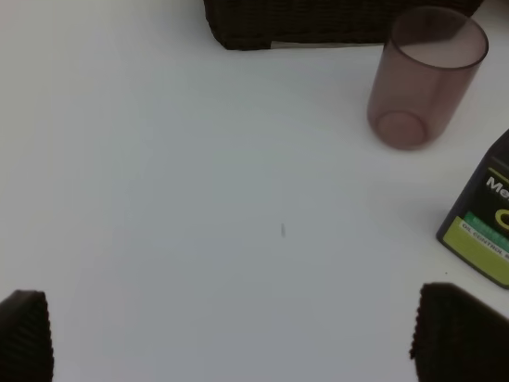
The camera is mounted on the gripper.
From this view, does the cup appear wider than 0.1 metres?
no
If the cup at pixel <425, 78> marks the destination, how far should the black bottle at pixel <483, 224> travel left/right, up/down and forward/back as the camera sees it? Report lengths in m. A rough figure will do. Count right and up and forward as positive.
-0.02, 0.10, 0.04
